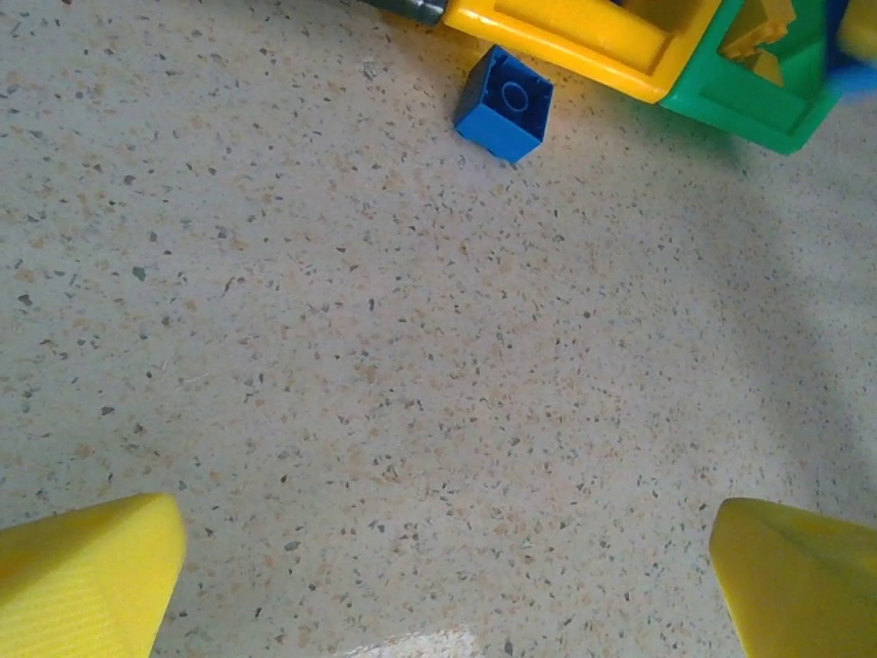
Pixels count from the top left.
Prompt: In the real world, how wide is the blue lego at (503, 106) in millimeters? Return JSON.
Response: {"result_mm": 36}

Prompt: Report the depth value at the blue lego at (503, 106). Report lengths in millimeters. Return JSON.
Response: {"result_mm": 212}

